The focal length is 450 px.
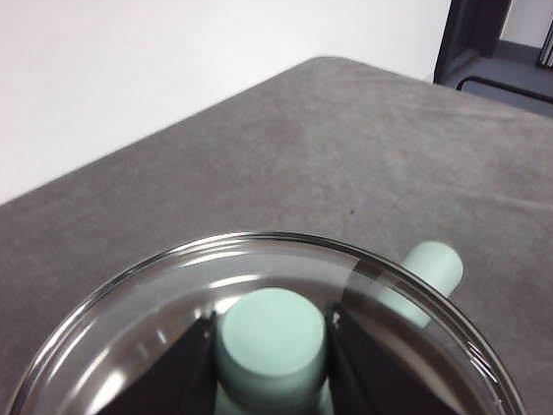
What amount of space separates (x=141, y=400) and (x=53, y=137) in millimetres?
479

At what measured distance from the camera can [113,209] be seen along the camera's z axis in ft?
1.53

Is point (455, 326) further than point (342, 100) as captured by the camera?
No

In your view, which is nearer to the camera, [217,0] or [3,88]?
[3,88]

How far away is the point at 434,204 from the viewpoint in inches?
19.32

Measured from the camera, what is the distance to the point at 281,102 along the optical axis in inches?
26.44

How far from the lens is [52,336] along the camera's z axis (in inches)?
6.18

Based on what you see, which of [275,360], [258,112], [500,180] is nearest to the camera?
[275,360]

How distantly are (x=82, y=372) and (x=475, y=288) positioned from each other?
34.6 cm

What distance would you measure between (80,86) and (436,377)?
0.46 m

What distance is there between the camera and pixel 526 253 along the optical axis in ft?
1.43

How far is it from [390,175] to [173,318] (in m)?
0.40

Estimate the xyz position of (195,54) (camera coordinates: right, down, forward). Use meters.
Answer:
(-0.108, -0.203, 0.597)

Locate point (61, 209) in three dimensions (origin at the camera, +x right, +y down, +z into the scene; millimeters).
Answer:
(-223, 3, 464)

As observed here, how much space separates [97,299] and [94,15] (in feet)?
1.31

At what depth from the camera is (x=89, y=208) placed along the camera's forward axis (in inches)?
18.36

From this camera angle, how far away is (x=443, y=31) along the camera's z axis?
1.28m

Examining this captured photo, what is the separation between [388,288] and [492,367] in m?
0.05

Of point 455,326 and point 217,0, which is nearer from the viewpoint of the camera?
point 455,326

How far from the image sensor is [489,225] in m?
0.47

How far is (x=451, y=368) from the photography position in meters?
0.17

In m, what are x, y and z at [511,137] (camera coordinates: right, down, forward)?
(0.315, -0.094, 0.608)

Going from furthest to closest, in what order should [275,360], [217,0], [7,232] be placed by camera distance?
[217,0] > [7,232] > [275,360]
